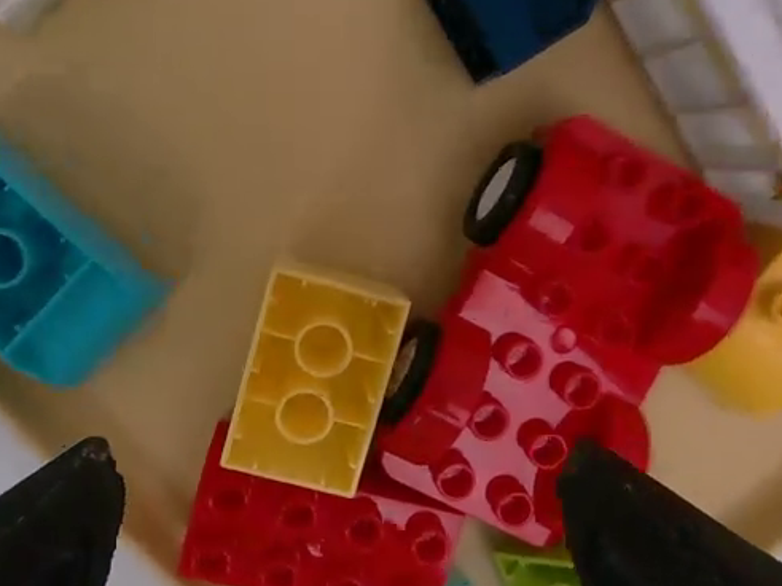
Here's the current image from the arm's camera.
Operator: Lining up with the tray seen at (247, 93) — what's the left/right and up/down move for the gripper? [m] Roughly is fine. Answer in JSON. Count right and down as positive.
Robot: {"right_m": -0.02, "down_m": -0.04}
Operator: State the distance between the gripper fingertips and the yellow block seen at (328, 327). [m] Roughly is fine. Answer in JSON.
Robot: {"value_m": 0.05}
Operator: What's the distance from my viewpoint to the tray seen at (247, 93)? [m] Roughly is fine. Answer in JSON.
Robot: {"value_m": 0.16}
